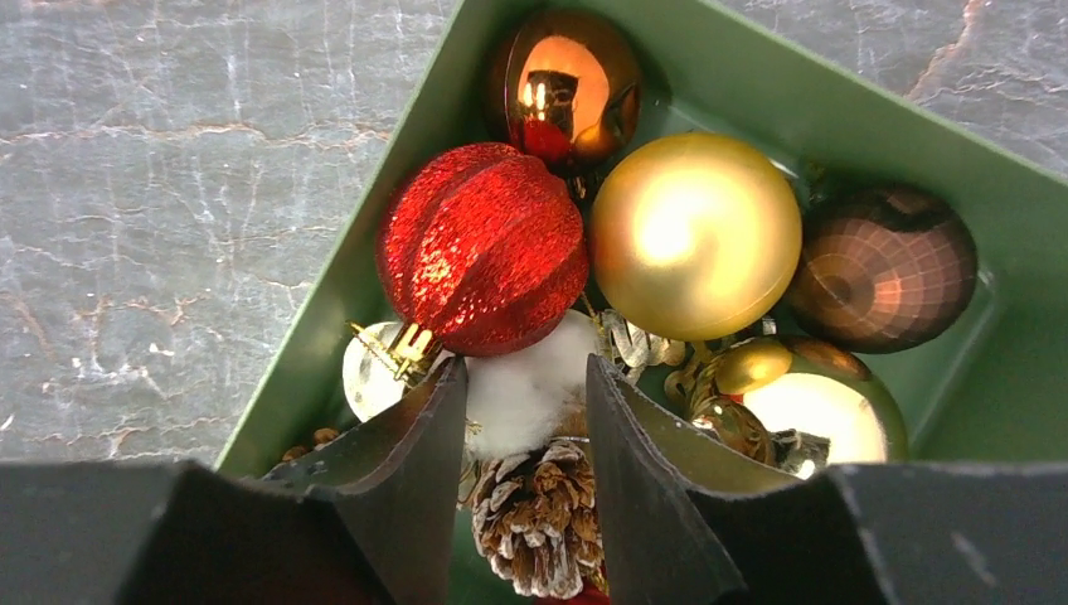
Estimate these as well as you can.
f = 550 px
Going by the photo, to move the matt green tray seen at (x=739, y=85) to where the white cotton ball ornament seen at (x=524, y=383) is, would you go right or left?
left
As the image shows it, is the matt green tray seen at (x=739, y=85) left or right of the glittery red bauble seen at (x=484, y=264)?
right
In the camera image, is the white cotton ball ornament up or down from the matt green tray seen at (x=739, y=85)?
down
